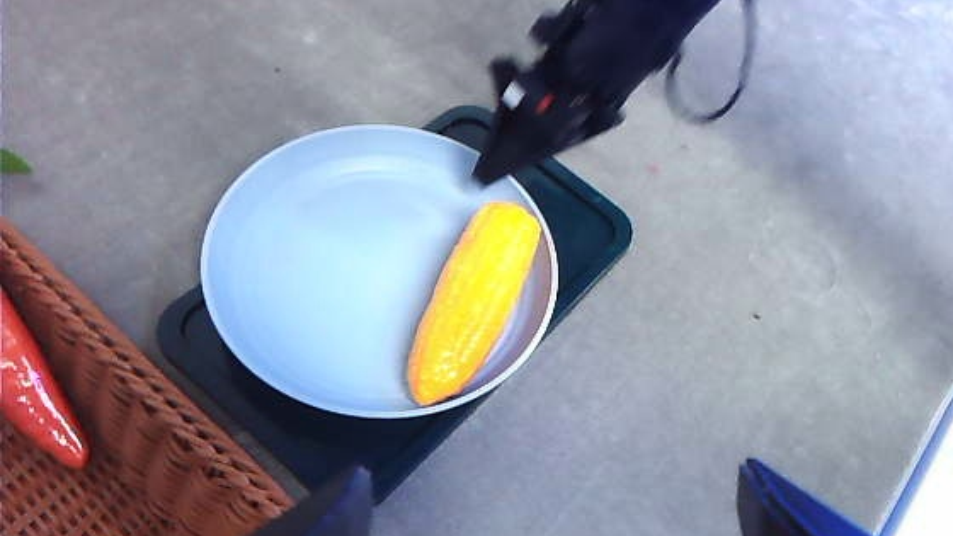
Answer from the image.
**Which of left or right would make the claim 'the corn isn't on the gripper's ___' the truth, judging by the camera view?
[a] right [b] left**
a

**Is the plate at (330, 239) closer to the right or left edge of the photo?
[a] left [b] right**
a

